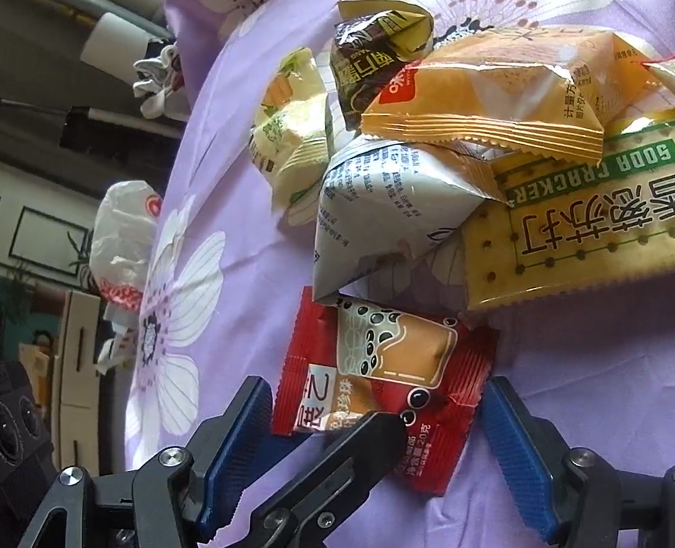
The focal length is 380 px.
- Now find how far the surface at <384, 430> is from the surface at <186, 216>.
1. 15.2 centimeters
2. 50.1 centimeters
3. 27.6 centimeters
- 3
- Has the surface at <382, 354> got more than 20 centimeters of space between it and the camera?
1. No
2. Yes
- 1
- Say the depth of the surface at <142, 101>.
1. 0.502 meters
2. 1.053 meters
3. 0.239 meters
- 2
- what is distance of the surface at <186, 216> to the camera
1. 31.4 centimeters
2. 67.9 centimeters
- 1
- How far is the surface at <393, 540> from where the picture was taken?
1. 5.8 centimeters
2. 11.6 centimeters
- 2
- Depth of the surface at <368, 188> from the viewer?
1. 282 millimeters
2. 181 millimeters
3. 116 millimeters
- 3
